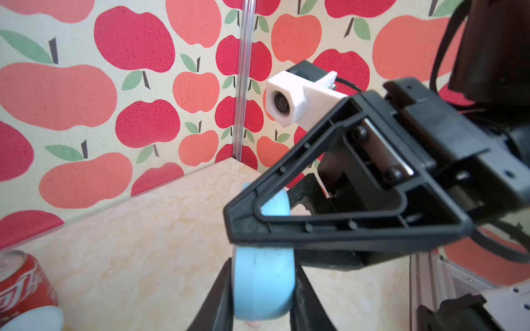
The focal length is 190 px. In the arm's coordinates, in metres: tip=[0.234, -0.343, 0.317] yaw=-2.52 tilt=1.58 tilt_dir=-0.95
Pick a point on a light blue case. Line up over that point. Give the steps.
Light blue case: at (263, 286)
Where the gripper would land: (261, 266)
Gap right in the picture ≈ -0.001 m
Gap up in the picture ≈ -0.017 m
Picture right, in the arm's axes = (cos(yaw), sin(yaw)) = (cos(-2.52), sin(-2.52)) = (-0.813, -0.582)
Picture up, in the arm's axes = (-sin(yaw), cos(yaw)) = (0.582, -0.813)
Move = gap right × picture right + gap up × picture up = -0.001 × (-0.813, -0.582) + (-0.017) × (0.582, -0.813) = (-0.009, 0.014) m
Goal = tip + move = (0.234, -0.343) + (-0.009, 0.014) = (0.225, -0.329) m
Length of the move = √((-0.009)² + 0.014²) = 0.017 m
Lined up to begin with (within 0.02 m)? 0.017 < 0.02, so yes
